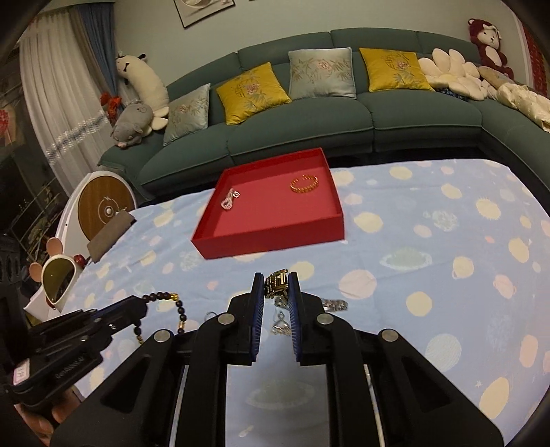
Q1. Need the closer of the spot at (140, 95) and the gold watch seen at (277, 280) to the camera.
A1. the gold watch seen at (277, 280)

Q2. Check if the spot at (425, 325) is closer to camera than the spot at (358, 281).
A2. yes

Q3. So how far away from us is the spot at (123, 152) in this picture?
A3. approx. 1119 millimeters

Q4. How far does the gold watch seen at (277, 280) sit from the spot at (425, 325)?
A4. approx. 191 millimeters

